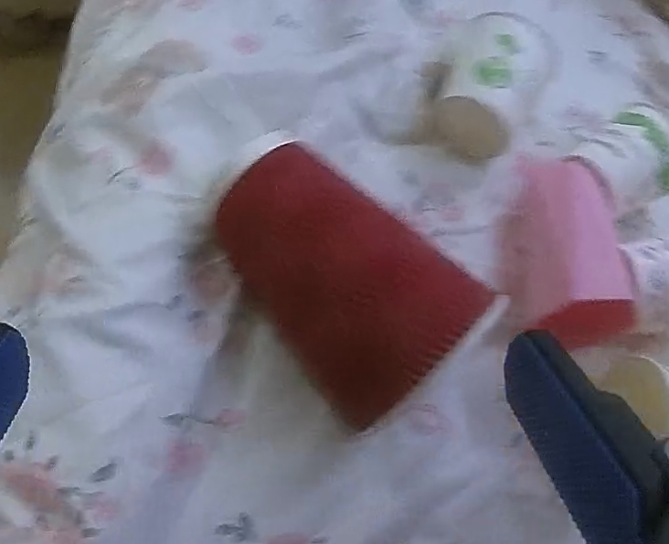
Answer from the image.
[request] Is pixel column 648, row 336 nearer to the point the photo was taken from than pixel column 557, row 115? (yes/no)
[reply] Yes
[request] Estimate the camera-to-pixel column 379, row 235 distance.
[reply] 228 mm
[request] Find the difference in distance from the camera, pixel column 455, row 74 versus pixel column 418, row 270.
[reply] 106 mm
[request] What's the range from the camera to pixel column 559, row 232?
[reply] 289 mm
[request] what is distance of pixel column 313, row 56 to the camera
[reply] 332 mm
